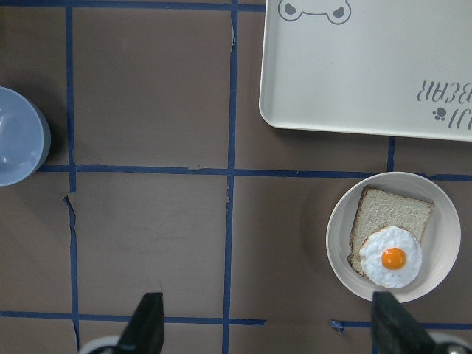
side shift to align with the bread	Right 19.6 cm.
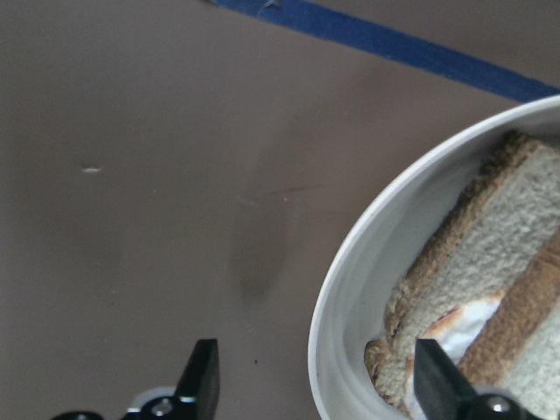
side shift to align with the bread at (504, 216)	Right 7.2 cm.
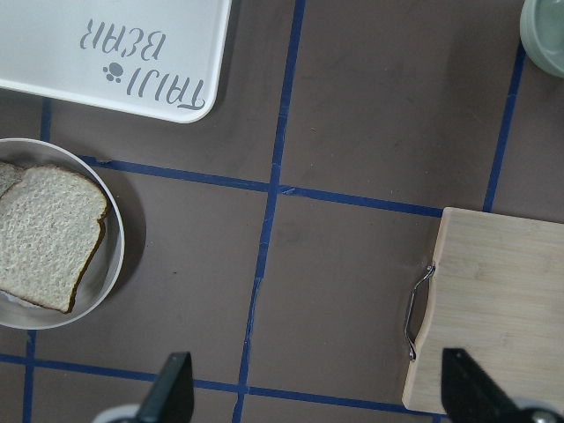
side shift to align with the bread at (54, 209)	Left 24.5 cm.
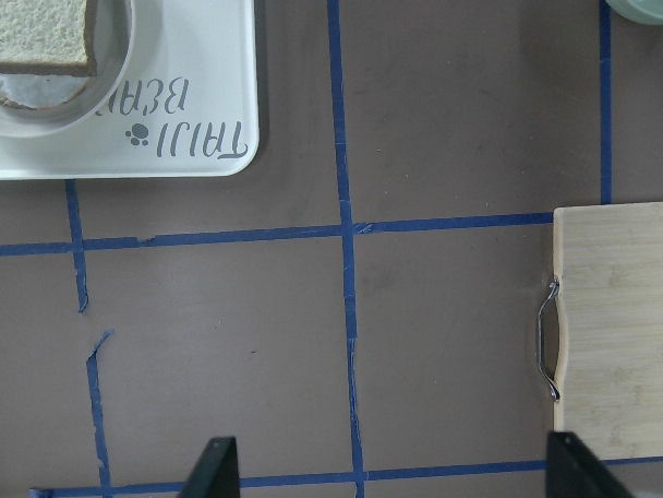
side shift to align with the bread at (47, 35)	Left 24.6 cm.
